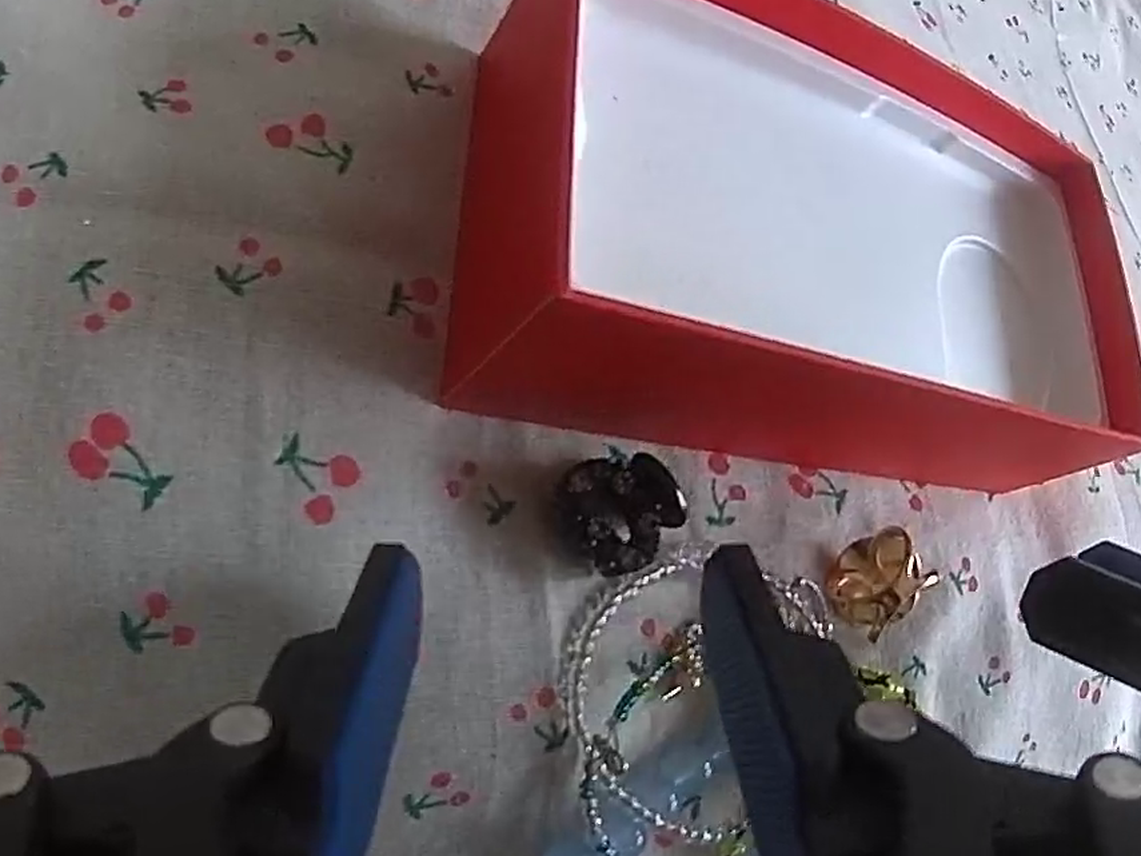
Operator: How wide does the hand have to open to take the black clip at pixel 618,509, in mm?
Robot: 23 millimetres
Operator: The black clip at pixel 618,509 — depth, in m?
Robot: 0.151 metres
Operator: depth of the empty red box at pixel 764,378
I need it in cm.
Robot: 13.7 centimetres
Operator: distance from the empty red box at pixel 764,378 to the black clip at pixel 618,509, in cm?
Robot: 3.7 centimetres
